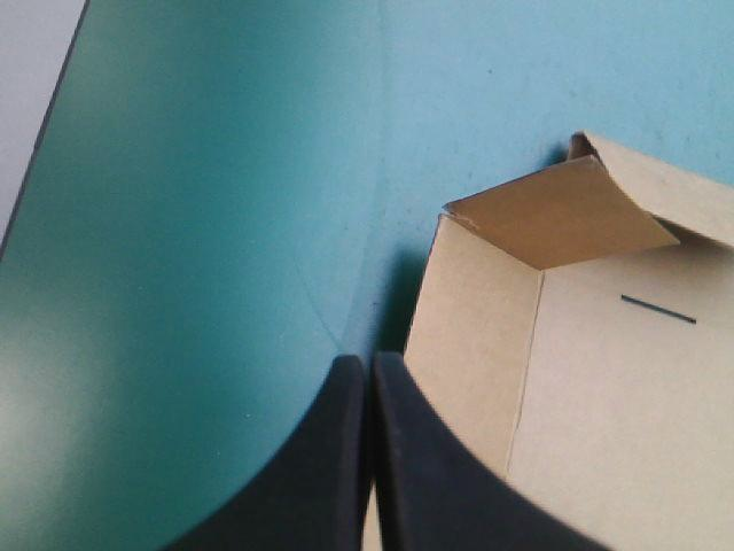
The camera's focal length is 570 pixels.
Prompt: Would the gripper still be short of the box at x=619, y=392 after advancing 30cm in the direction it points?
a. No
b. Yes
Response: a

Prompt: Operator check: the box at x=619, y=392 left or right of TCP?
a. right
b. left
Response: a

